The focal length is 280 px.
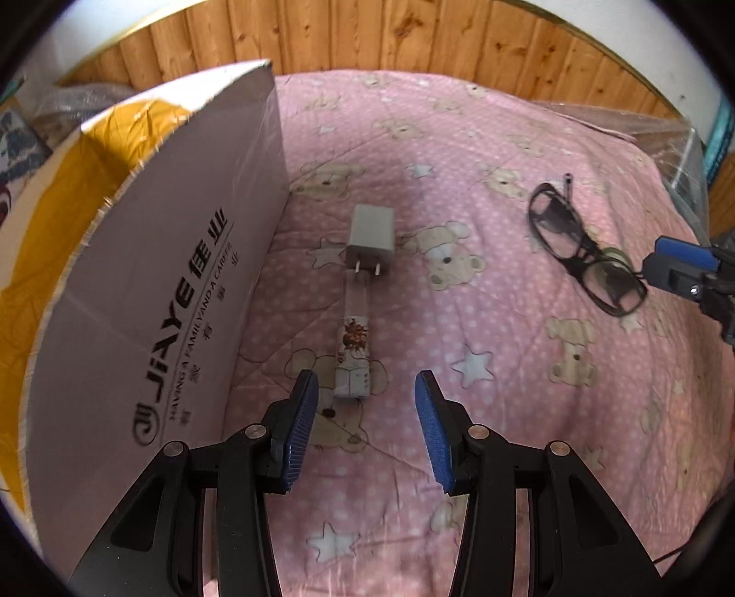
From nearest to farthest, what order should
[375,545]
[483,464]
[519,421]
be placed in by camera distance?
[483,464] → [375,545] → [519,421]

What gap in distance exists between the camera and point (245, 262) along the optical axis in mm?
154

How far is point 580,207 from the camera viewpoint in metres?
0.245

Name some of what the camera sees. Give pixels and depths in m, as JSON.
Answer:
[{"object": "white cardboard box", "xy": [152, 285], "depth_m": 0.077}, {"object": "small printed tube", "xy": [354, 354], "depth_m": 0.157}, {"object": "white charger plug", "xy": [371, 235], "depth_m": 0.181}]

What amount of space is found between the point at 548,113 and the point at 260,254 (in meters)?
0.601

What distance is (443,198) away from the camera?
0.753ft

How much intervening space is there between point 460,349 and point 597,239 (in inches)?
8.54

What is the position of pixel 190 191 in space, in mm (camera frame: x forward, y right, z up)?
(89, -67, 44)

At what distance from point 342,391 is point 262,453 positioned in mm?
79

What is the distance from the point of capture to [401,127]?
0.287m

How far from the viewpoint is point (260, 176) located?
0.154 m

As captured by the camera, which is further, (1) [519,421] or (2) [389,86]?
(2) [389,86]

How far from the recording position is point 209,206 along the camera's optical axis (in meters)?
0.105

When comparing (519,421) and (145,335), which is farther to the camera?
(519,421)

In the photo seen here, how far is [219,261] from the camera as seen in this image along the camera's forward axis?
0.403 ft

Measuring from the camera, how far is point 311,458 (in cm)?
13.6

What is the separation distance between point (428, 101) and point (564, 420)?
1.416ft

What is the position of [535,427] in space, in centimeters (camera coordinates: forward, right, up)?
(14.4, 10.9, -7.8)
